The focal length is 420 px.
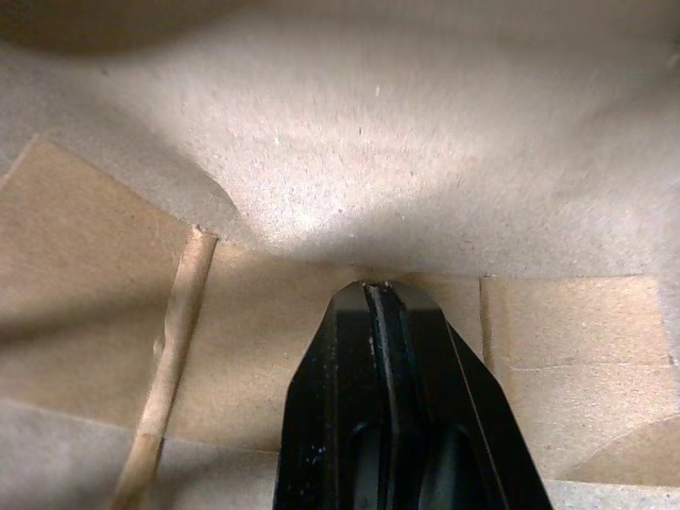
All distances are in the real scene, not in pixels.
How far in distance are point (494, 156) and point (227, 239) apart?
73mm

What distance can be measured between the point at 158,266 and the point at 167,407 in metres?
0.03

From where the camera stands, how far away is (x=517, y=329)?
0.337 ft

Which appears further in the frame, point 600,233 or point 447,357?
point 600,233

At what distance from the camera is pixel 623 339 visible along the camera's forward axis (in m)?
0.10

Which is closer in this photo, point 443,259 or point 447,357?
point 447,357

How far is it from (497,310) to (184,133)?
0.287 feet

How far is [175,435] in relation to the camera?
8.7 cm

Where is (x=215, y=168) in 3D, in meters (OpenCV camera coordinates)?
(-0.029, -0.021, 0.102)

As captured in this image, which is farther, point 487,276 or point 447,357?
point 487,276

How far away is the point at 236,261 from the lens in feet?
0.33

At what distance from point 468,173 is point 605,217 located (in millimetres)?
42

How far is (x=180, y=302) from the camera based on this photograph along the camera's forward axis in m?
0.10

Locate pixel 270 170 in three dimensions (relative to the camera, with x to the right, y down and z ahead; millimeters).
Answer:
(-16, -20, 102)

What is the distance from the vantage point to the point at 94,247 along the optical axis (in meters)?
0.09

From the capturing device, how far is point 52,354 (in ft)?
0.27

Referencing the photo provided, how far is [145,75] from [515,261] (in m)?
0.10

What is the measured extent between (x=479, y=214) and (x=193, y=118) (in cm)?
7.3

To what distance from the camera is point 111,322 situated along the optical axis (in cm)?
8.8

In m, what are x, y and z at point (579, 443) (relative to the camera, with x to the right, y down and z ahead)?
(0.056, 0.044, 0.096)

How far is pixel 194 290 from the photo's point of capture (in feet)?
0.32
